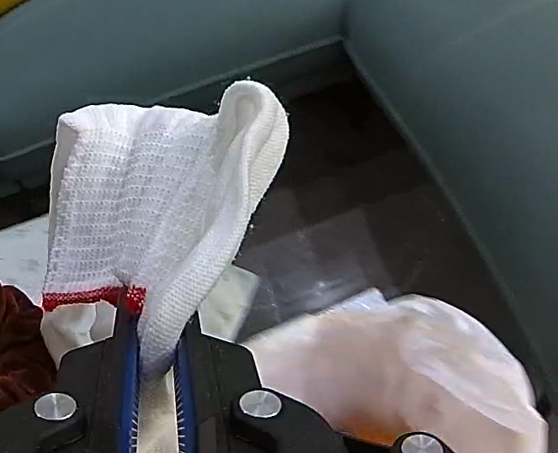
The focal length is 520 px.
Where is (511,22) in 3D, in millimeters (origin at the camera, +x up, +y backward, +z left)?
(272, -652, -345)

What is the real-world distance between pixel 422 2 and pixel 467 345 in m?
0.571

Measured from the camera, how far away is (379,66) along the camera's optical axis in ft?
2.523

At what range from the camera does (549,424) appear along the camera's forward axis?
725mm

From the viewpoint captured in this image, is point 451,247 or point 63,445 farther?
point 451,247

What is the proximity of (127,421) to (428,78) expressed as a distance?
2.218 feet

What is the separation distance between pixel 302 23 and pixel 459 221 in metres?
0.432

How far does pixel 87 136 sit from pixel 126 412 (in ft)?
0.254

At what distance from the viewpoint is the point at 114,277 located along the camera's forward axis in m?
0.120

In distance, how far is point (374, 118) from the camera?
45.86 inches

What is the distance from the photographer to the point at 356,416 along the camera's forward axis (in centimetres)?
47.4

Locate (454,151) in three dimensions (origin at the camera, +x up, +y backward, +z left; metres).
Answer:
(0.087, -0.625, -0.223)

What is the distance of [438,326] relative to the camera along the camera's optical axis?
0.363 metres

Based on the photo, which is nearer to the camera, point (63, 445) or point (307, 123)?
point (63, 445)

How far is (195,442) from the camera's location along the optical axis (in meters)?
0.079

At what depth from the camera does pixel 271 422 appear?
0.081m

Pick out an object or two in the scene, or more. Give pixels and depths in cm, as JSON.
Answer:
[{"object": "white glove", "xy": [155, 192], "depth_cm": 12.1}]

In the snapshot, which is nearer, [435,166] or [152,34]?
[435,166]
